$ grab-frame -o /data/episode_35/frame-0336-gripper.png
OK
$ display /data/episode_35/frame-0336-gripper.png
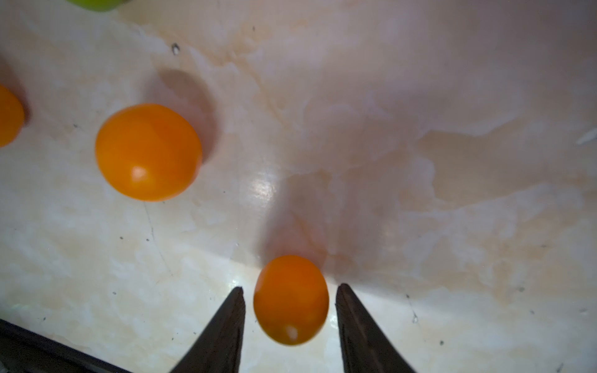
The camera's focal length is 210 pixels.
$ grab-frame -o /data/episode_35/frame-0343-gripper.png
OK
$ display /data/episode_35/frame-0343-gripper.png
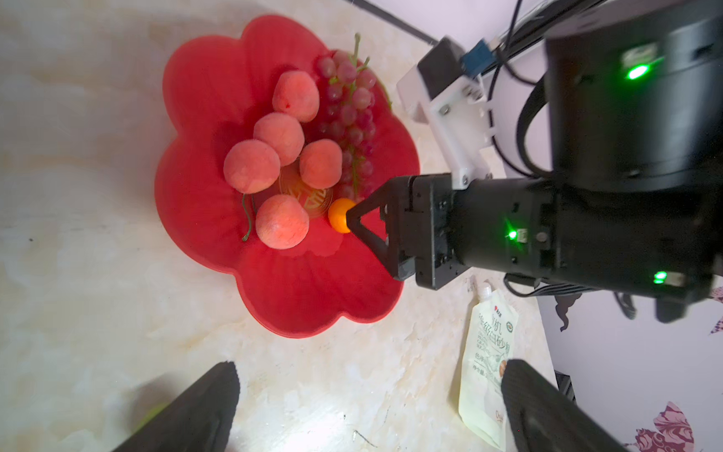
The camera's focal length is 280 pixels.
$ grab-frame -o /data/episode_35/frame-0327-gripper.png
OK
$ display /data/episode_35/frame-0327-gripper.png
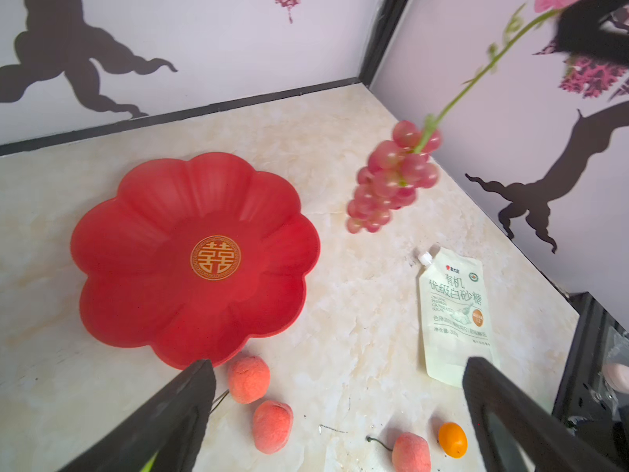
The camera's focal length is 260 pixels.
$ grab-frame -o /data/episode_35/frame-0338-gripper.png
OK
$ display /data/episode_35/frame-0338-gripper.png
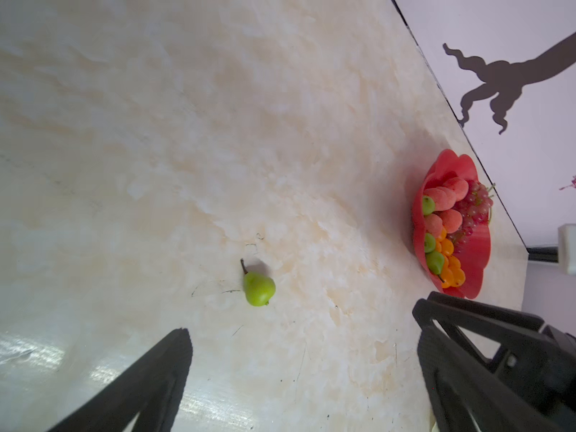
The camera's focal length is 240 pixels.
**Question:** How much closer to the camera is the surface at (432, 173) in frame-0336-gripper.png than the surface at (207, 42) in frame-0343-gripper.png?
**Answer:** 110 mm.

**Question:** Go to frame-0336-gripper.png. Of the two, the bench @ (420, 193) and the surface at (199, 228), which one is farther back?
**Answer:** The surface at (199, 228).

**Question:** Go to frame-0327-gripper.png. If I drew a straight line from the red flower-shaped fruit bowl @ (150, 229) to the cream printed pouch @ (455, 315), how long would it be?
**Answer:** 448 mm.

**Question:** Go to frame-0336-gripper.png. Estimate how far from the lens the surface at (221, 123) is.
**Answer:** 87 mm.

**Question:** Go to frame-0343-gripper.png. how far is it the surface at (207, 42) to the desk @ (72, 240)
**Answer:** 143 mm.

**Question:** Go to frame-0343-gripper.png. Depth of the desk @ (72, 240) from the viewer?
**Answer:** 170 mm.

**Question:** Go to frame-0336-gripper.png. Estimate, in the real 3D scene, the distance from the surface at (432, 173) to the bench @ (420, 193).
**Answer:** 8 mm.

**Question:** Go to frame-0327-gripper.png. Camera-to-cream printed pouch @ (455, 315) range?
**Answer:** 405 mm.

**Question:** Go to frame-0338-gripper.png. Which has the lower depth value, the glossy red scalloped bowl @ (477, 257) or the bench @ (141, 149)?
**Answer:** The bench.

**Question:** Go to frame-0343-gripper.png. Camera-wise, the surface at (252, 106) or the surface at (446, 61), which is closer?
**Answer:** The surface at (446, 61).

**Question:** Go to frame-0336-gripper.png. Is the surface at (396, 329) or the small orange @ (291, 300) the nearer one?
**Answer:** The small orange @ (291, 300).

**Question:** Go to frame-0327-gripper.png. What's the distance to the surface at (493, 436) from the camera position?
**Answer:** 77 mm.

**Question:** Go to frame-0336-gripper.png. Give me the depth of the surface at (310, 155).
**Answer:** 85 mm.

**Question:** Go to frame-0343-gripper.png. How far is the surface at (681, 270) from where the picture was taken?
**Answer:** 112 mm.

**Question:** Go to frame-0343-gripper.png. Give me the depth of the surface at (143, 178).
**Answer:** 196 mm.

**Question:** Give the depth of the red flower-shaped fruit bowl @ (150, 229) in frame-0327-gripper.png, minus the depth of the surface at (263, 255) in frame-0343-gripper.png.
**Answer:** 113 mm.

